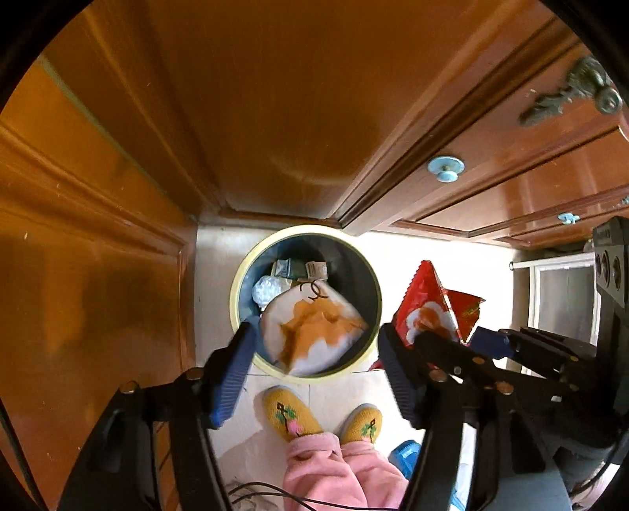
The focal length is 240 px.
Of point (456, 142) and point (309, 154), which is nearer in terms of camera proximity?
point (456, 142)

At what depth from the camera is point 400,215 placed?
0.443 m

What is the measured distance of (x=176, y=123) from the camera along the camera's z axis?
15.8 cm

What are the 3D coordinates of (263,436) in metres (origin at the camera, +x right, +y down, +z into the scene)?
(-0.126, 0.439, 0.503)

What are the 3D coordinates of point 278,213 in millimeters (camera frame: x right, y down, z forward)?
(-62, -95, 429)

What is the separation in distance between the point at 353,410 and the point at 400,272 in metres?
0.388

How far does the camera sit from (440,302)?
4.43 inches

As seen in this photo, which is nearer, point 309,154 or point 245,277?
point 309,154

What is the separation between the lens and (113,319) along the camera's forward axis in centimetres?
18.8

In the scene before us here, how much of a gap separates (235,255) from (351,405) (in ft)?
1.568

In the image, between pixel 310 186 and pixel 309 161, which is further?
pixel 310 186

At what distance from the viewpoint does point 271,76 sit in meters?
0.119

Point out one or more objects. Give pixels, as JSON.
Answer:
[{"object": "metal-framed glass door", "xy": [562, 299]}, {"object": "white-and-orange wrapper", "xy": [311, 334]}]

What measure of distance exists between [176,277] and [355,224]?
341mm

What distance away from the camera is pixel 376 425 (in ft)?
1.732

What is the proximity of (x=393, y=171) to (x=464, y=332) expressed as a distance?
19.1 centimetres

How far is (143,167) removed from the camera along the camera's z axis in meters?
0.218

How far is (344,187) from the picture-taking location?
30.7cm
